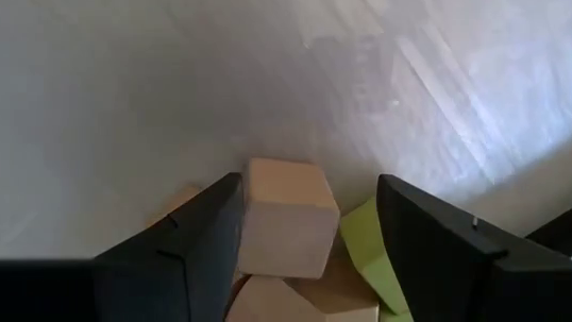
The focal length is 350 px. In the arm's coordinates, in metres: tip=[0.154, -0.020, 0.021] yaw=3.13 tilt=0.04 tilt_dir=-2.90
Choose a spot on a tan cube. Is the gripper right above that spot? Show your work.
Tan cube: at (284, 218)
Where the gripper would land: (303, 149)
Offset right in the picture ≈ -0.009 m
Offset up in the picture ≈ -0.009 m
Picture right, in the arm's axes = (cos(yaw), sin(yaw)) = (cos(3.13), sin(3.13)) = (-1.000, 0.012)
Picture up, in the arm's axes = (-sin(yaw), cos(yaw)) = (-0.012, -1.000)
Move = offset right × picture right + offset up × picture up = -0.009 × (-1.000, 0.012) + (-0.009) × (-0.012, -1.000) = (0.009, 0.009) m
Target = tip + move = (0.154, -0.020) + (0.009, 0.009) = (0.163, -0.011) m
Distance to move = √(0.009² + 0.009²) = 0.013 m
Lined up (within 0.02 m)? 0.013 < 0.02, so yes
